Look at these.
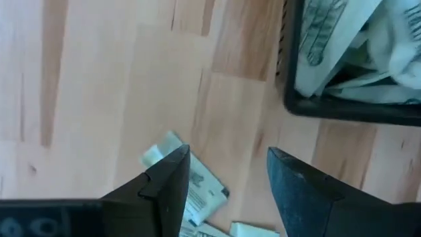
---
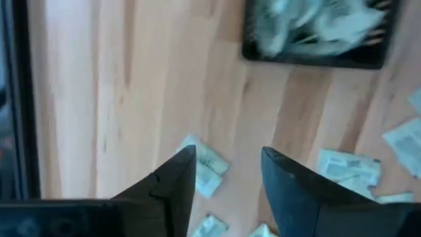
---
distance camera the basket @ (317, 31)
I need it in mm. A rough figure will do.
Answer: 169
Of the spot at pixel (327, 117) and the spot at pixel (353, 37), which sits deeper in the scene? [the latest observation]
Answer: spot at pixel (327, 117)
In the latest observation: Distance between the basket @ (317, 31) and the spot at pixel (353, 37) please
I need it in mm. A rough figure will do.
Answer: 26
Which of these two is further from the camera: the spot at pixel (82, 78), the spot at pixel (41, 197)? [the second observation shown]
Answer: spot at pixel (41, 197)
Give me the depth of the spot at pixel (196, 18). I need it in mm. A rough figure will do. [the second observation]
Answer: 232
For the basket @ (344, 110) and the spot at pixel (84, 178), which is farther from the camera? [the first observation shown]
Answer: spot at pixel (84, 178)
